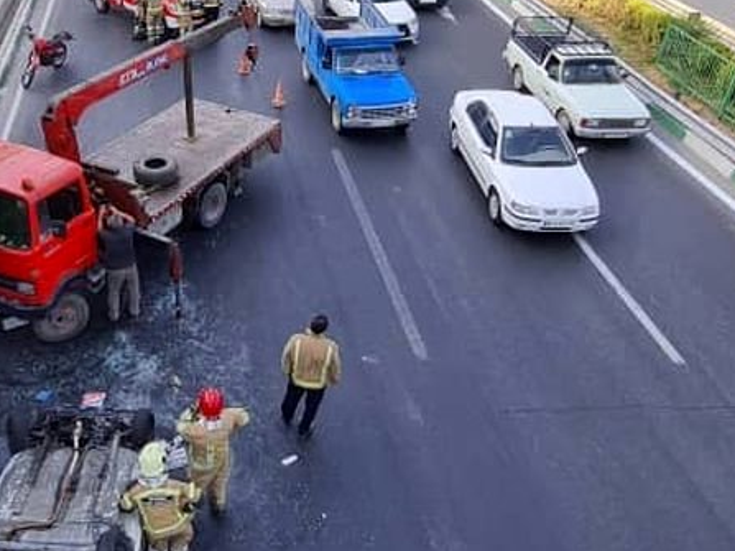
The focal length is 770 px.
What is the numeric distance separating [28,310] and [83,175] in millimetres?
1812

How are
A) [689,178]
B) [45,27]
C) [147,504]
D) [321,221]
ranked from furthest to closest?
[45,27], [689,178], [321,221], [147,504]

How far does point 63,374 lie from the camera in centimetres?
911

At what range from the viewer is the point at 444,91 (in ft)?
57.3

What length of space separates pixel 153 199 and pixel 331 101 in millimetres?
5745

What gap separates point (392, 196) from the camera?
13.4m

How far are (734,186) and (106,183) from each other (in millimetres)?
10891

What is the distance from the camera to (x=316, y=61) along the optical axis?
621 inches

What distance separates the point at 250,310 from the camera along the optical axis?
1050 centimetres

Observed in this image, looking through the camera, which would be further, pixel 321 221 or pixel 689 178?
pixel 689 178

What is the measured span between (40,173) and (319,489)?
4.83 metres

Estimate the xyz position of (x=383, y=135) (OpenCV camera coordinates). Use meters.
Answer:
(0.19, -2.84, 15.47)

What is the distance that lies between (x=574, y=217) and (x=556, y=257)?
0.66 meters

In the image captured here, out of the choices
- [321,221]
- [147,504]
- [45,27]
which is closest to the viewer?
[147,504]

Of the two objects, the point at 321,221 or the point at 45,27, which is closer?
the point at 321,221

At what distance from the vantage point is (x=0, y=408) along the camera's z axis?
8530 millimetres

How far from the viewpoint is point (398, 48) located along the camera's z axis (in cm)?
1918

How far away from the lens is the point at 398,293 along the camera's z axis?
36.7 ft

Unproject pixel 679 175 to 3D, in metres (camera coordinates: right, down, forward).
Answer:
(5.40, -1.92, 15.13)

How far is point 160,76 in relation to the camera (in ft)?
54.9

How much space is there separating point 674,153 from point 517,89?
3490 millimetres

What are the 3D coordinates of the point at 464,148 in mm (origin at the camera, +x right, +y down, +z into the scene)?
(1593, -2344, 14264)

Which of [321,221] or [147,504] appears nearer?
[147,504]
